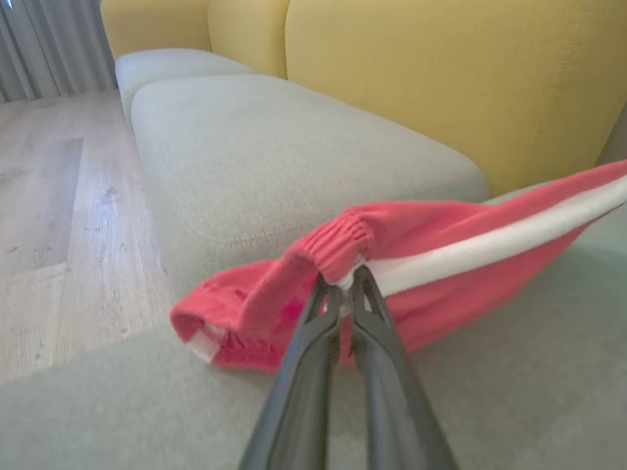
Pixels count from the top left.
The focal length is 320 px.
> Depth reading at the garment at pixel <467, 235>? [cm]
About 13.8 cm.
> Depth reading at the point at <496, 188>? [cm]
About 62.5 cm.
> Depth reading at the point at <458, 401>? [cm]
About 16.9 cm.
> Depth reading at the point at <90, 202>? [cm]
About 116.7 cm.
